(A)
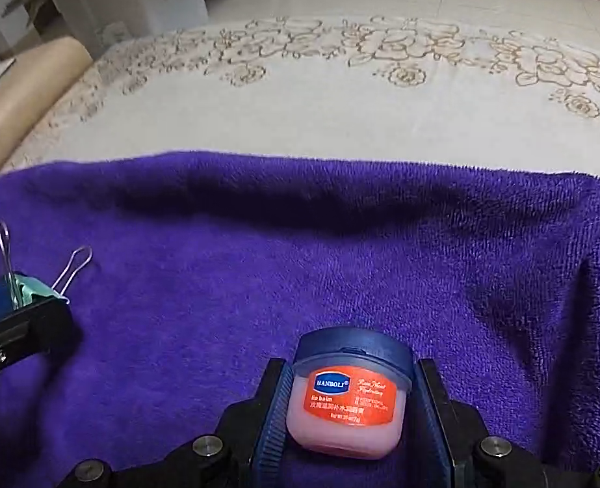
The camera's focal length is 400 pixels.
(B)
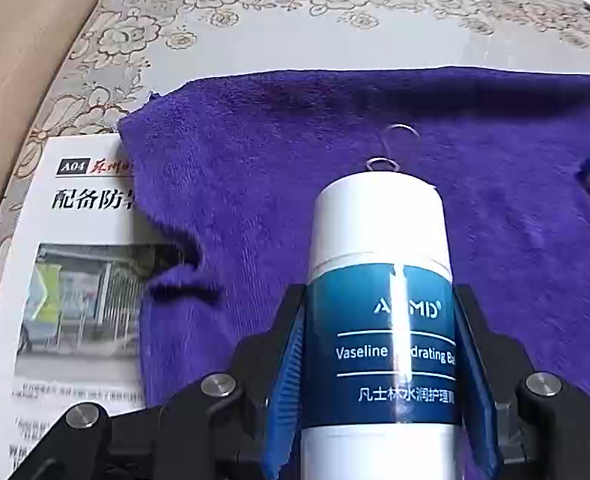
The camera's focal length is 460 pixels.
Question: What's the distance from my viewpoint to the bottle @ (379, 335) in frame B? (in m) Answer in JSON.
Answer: {"value_m": 0.091}

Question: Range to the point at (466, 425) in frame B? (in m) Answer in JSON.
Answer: {"value_m": 0.084}

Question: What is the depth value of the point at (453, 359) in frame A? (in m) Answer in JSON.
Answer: {"value_m": 0.122}

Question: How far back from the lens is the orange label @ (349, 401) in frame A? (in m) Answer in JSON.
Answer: {"value_m": 0.105}

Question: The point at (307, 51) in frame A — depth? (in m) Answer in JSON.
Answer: {"value_m": 0.271}

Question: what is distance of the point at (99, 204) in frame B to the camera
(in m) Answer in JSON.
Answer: {"value_m": 0.233}

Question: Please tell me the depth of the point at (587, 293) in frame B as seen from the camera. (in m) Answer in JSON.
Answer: {"value_m": 0.202}

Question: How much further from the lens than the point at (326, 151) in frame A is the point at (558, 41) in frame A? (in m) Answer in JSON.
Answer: {"value_m": 0.031}

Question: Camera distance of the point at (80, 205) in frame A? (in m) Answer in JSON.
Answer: {"value_m": 0.195}

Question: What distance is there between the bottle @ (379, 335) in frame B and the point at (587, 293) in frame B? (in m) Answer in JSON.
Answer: {"value_m": 0.173}

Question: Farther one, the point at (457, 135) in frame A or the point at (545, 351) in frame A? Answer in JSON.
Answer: {"value": "point at (457, 135) in frame A"}

